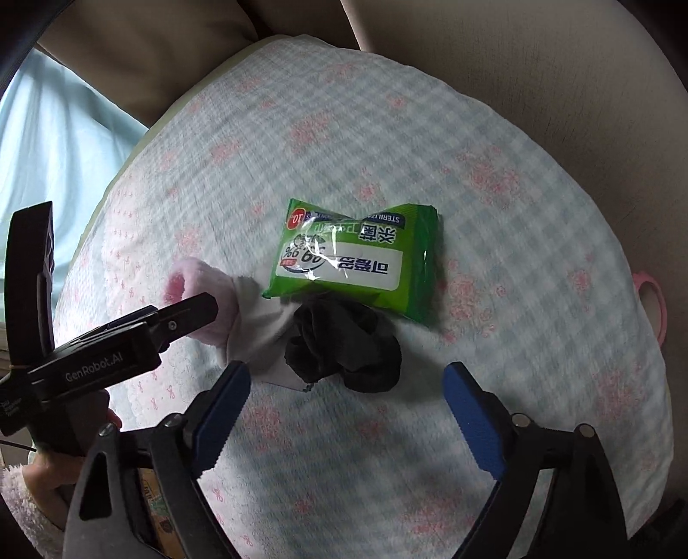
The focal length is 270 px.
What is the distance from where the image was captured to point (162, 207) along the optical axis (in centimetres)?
28.2

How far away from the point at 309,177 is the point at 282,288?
0.103m

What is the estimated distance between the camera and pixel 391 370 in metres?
0.123

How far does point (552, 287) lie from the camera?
0.440ft

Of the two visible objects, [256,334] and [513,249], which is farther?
[256,334]

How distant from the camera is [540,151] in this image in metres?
0.136

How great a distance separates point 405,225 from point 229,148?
0.241m

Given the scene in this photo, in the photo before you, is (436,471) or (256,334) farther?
(256,334)

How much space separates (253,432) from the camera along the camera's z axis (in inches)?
7.45

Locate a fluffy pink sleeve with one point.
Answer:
(26,511)

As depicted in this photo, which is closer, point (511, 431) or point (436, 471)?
point (511, 431)

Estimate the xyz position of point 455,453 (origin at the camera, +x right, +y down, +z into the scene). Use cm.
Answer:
(7.1, 10.2, 13.7)

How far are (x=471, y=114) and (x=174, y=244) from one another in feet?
1.087

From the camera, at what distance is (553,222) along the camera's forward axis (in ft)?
0.448

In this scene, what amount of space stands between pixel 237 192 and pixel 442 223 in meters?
0.194

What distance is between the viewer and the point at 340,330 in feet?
0.438

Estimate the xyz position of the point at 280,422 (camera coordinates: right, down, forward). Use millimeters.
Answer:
(-50, 99, 183)

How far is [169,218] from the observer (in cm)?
27.0
